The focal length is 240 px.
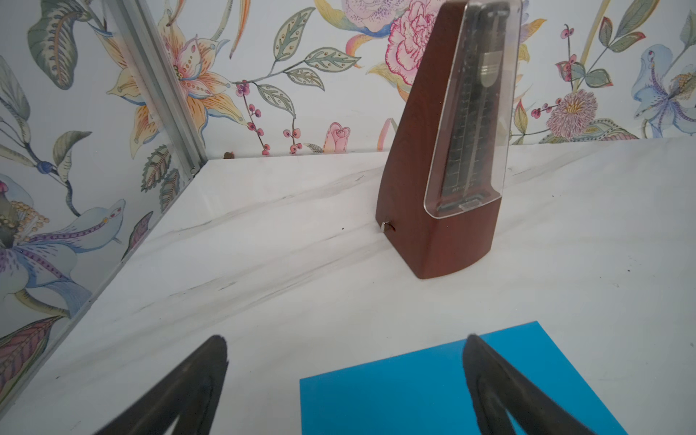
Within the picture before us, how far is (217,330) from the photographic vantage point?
20.6cm

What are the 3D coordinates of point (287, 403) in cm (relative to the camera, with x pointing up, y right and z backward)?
(-12.3, -3.9, -16.6)

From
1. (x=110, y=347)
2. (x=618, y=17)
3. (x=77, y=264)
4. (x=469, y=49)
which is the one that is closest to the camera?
(x=469, y=49)

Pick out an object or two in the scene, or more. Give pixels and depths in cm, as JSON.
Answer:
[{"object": "brown metronome", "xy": [444, 181], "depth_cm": 19.9}, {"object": "blue sheet", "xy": [414, 394], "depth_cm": 16.8}]

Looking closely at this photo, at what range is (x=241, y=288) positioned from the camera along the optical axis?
0.236 metres

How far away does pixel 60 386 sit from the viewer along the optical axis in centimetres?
17.8

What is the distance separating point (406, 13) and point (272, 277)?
406 mm

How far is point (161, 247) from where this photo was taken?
281 millimetres

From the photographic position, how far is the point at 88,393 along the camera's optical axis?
0.175 m

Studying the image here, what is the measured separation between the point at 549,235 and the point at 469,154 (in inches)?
6.58

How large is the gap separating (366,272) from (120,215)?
347mm

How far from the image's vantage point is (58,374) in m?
0.184

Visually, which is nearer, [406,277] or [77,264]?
[406,277]

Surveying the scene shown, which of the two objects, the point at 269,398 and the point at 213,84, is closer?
the point at 269,398

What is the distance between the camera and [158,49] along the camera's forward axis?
0.373 m

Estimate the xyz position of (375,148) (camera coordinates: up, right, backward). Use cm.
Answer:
(11.8, 6.1, -48.9)

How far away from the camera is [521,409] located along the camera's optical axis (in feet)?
0.214

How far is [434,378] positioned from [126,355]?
238 mm
